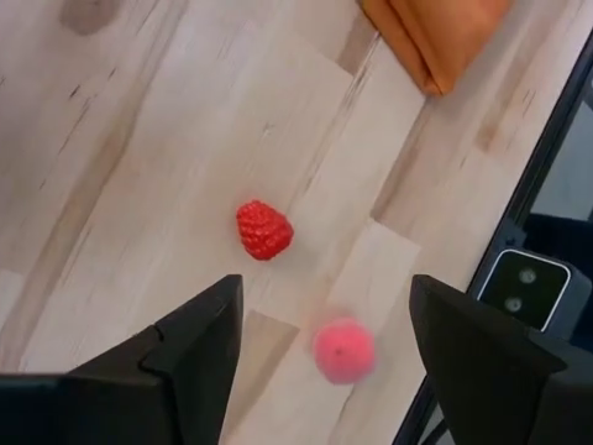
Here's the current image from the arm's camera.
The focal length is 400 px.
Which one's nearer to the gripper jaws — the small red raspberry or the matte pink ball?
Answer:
the small red raspberry
